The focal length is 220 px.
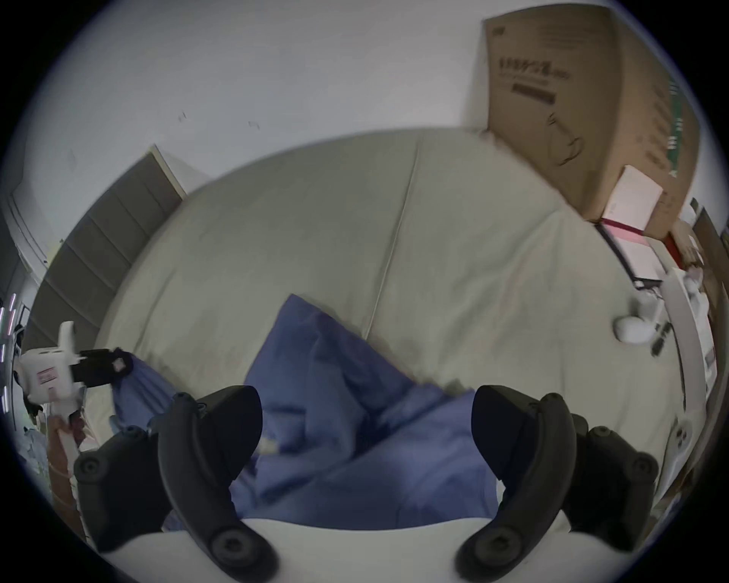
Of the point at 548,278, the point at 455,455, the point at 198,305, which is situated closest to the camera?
the point at 455,455

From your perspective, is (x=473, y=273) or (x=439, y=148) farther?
(x=439, y=148)

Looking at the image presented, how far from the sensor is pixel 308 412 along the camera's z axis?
0.18 meters

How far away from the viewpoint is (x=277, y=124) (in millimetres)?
633

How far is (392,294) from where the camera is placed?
0.24 m

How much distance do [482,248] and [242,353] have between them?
332mm

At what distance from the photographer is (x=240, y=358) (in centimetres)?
22.7

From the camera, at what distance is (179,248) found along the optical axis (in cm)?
44.4

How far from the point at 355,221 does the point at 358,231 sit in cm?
2.7

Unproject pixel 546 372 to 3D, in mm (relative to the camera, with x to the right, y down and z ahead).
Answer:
(182, 81, 154)

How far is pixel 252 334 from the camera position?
0.24 meters

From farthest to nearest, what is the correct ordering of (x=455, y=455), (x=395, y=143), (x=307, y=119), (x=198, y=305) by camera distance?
1. (x=307, y=119)
2. (x=395, y=143)
3. (x=198, y=305)
4. (x=455, y=455)

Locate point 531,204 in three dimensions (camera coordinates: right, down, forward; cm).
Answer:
(29.9, -15.7, 29.0)

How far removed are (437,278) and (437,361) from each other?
0.316 ft

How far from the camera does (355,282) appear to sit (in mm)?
259

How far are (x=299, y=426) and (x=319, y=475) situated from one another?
51 mm

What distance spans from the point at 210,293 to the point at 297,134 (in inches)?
28.51

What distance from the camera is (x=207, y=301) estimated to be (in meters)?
0.30

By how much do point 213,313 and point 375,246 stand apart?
0.26 meters

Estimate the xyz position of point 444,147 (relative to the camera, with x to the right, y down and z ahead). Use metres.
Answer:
(0.214, -0.386, 0.466)

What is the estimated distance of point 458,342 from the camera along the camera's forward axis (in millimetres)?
194

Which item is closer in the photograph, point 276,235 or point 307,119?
point 276,235

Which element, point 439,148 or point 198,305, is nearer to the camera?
point 198,305
